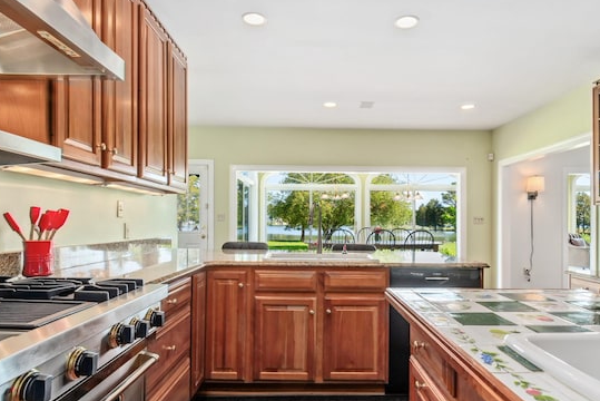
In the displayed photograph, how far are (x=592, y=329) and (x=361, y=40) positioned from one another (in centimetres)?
243

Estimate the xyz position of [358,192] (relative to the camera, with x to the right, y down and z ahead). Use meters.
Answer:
(1.17, -0.16, 7.71)

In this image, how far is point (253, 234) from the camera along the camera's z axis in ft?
25.4

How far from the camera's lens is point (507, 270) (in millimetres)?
5308

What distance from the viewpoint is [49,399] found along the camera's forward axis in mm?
829

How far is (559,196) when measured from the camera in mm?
5512

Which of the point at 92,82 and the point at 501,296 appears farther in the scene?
the point at 92,82

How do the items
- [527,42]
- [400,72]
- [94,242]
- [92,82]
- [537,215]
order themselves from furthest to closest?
[537,215] > [400,72] > [527,42] > [94,242] > [92,82]

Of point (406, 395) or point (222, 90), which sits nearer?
point (406, 395)

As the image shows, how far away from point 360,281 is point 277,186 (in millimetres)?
5444

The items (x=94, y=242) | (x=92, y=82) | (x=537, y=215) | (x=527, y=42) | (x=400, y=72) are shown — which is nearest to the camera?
(x=92, y=82)

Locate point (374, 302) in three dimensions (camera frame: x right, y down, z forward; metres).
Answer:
(0.50, 0.68, 2.58)

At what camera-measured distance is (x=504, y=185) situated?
543 centimetres

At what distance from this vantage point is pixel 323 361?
8.46ft

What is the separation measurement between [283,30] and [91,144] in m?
1.60

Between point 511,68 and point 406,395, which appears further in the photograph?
point 511,68

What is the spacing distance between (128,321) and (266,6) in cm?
200

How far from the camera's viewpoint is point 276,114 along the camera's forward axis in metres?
5.03

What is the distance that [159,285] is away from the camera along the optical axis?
1.59 meters

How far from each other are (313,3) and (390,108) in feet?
7.99

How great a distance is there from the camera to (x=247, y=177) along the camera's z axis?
7064 millimetres

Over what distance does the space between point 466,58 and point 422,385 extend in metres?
2.73

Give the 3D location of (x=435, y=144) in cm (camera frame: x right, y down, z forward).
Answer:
(201, -83, 574)
